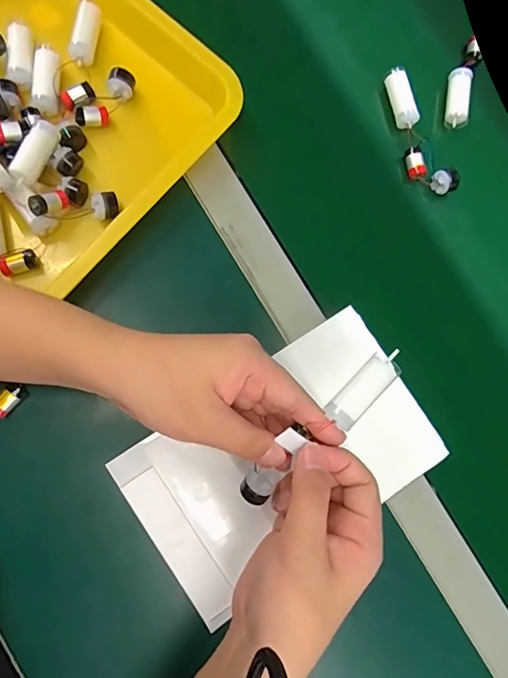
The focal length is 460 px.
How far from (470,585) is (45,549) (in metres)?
0.348

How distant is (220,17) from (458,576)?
55.3 cm

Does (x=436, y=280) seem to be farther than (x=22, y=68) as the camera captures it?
Yes

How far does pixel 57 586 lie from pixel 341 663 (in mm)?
249

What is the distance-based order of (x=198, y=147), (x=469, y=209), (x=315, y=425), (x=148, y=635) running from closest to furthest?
(x=315, y=425)
(x=148, y=635)
(x=198, y=147)
(x=469, y=209)

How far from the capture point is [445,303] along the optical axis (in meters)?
0.472

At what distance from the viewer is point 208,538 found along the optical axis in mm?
350

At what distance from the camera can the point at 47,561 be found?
33.6 centimetres

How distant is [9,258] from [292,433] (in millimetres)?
253

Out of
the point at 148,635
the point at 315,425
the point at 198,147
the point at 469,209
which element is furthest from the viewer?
the point at 469,209

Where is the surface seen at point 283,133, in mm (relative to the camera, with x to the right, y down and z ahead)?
(28, -193, 432)

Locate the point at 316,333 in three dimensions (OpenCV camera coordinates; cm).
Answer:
(5.3, -0.5, 38.8)

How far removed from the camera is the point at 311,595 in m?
0.250

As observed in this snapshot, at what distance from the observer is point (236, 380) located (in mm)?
273

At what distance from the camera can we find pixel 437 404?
0.533m

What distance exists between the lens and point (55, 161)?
0.367 meters

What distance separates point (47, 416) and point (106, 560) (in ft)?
0.391

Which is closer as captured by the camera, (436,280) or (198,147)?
(198,147)

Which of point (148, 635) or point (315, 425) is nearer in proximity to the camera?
point (315, 425)

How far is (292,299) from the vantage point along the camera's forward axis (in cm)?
40.3

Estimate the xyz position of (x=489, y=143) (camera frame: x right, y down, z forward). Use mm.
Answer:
(233, -194, 454)

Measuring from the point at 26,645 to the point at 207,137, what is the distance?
0.398m

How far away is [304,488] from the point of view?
10.72 inches
